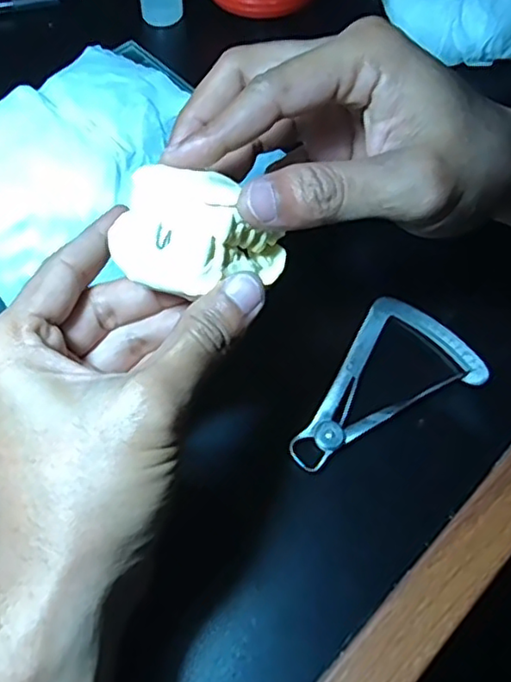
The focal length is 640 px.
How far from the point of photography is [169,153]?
0.758 ft

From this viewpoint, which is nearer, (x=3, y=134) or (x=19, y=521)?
(x=19, y=521)

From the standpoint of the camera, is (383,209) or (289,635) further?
(289,635)

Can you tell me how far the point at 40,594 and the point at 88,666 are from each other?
26mm

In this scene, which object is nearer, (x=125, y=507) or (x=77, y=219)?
(x=125, y=507)

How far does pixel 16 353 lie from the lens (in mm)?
214

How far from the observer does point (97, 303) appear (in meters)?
0.252

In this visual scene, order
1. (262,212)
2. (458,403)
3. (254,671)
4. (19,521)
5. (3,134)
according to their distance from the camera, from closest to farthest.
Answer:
(19,521) → (262,212) → (254,671) → (458,403) → (3,134)

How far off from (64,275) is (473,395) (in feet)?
0.643

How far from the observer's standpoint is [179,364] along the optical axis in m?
0.210

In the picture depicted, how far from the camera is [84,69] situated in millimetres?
384

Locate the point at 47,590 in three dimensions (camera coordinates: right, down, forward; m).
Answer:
(-0.060, 0.071, 0.188)

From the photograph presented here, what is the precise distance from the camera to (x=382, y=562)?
279 millimetres

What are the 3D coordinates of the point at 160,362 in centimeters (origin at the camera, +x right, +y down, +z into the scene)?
(-3.1, 0.7, 20.7)

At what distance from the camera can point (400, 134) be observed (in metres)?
0.231

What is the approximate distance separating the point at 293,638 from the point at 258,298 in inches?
5.34

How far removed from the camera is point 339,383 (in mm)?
311

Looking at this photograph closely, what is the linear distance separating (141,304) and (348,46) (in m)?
0.126

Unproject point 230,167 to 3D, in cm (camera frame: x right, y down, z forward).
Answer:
(-1.1, -7.7, 27.4)

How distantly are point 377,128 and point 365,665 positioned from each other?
201 mm

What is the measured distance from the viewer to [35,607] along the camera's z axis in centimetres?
18.6

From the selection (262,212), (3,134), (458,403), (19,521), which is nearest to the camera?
(19,521)

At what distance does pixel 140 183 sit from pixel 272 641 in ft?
0.607
